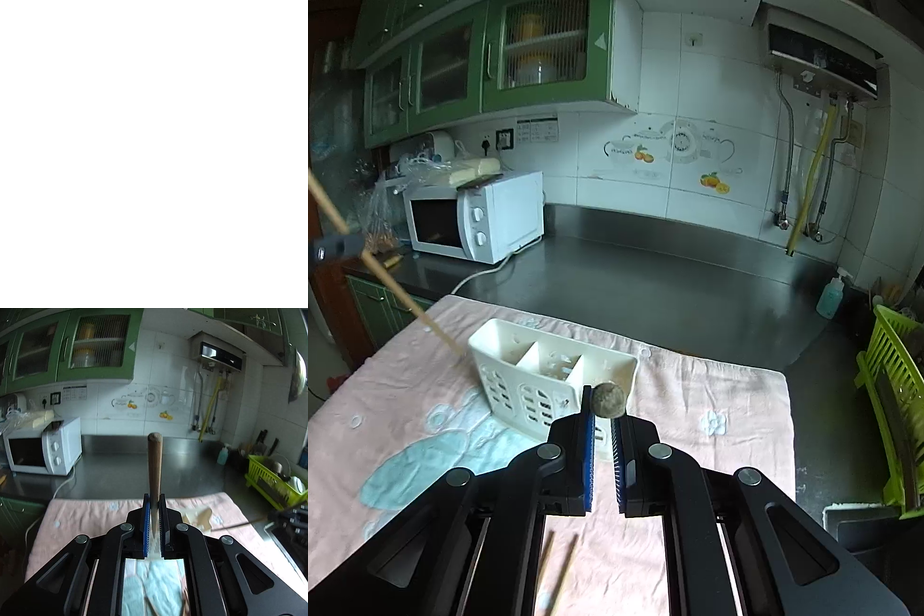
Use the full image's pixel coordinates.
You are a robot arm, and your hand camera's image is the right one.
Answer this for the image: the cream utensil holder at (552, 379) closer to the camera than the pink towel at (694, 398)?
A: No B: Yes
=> B
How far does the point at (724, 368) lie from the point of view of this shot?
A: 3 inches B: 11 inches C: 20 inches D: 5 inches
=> C
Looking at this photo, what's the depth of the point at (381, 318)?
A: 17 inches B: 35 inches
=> B
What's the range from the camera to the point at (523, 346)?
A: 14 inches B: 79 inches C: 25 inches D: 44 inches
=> A
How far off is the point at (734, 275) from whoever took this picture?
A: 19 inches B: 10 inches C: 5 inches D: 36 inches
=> D
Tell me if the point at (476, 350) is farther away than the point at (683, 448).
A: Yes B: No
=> B
